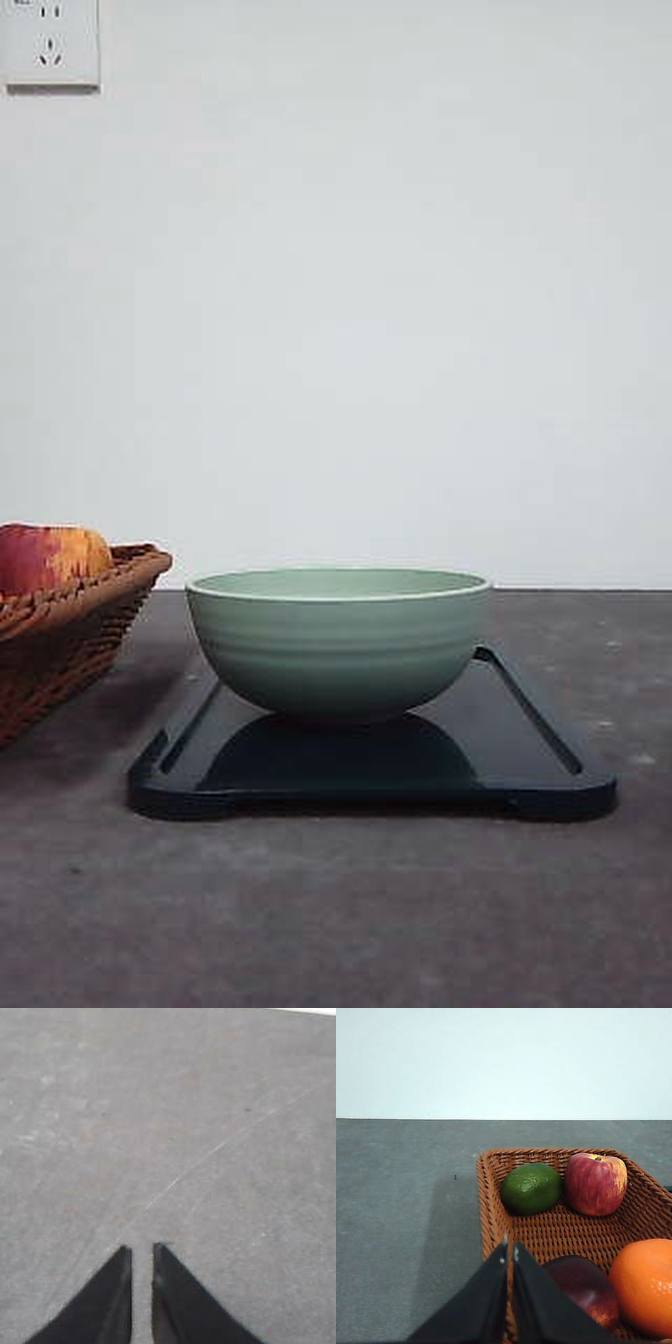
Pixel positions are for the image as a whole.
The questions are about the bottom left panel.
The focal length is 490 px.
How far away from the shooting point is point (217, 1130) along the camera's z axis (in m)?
0.418

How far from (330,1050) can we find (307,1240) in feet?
1.116

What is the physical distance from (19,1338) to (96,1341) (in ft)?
0.602

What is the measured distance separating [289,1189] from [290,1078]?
0.189 m

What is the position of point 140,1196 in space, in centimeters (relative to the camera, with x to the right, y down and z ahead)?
(-1.9, 1.4, 34.0)

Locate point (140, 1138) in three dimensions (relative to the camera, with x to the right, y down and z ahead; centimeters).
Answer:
(-2.2, -3.0, 39.5)

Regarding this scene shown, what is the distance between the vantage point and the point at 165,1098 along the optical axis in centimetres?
45.3

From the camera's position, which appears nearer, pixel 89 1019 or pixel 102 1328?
pixel 102 1328

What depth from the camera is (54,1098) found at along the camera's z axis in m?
0.429

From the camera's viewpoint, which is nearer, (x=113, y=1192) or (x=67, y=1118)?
(x=113, y=1192)

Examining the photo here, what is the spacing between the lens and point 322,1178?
384 mm

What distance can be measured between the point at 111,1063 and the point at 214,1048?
0.129 m

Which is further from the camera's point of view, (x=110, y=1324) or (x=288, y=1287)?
(x=288, y=1287)

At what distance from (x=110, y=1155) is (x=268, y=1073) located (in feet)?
0.761

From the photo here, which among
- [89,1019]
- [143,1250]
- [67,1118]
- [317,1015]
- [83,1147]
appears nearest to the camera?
[143,1250]

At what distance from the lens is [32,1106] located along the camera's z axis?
41.4 centimetres

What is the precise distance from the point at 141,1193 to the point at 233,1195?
0.065m

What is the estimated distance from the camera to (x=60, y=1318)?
8.9 centimetres

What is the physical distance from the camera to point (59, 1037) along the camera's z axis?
1.749ft

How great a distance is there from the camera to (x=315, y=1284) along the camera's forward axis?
0.299m

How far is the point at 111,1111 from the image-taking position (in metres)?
0.423

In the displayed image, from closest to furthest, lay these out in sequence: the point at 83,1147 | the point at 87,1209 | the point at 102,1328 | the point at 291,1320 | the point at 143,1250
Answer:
the point at 102,1328 → the point at 291,1320 → the point at 143,1250 → the point at 87,1209 → the point at 83,1147

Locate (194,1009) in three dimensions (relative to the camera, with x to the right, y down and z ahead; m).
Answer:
(0.035, -0.222, 0.649)
